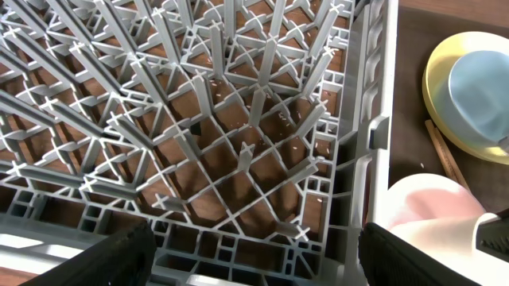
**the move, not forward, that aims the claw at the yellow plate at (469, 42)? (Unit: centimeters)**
right by 29.4 centimetres; up by 4.2 centimetres

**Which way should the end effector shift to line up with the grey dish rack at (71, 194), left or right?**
left

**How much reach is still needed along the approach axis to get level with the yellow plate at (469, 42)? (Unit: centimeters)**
approx. 30.8 centimetres

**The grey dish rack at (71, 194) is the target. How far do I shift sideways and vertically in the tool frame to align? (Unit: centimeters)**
left by 18.6 centimetres; down by 8.8 centimetres

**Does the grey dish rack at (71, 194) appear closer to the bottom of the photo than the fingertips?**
no

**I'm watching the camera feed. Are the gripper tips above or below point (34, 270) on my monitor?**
above

